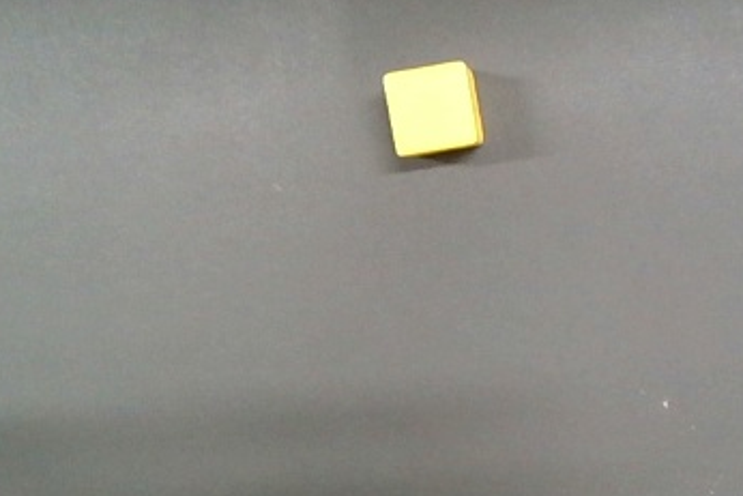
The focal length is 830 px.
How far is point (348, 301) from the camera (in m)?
0.569
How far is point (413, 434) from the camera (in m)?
0.581
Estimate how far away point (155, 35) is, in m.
0.549
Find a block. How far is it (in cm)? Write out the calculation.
Position in the image: (432, 99)
Edges: (389, 117), (477, 101)
Span in the image = √((477 - 389)² + (117 - 101)²) = 89 px
True span ≈ 5.4 cm
Distance = focal length · true span / span in the image = 830 · 5.4 / 89 = 50.4 cm
